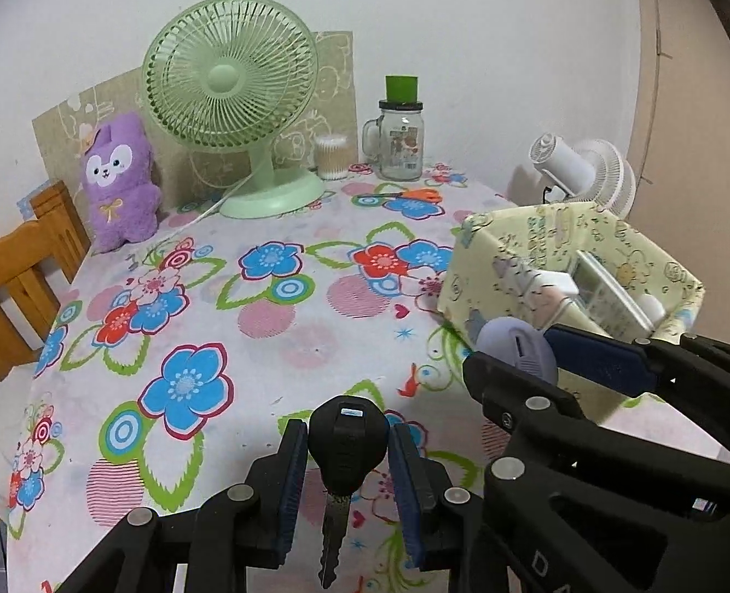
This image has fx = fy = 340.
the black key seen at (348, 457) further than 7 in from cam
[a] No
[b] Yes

a

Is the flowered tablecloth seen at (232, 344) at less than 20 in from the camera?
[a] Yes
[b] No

a

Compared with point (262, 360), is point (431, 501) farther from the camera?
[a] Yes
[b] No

b

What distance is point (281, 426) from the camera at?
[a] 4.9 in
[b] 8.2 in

b

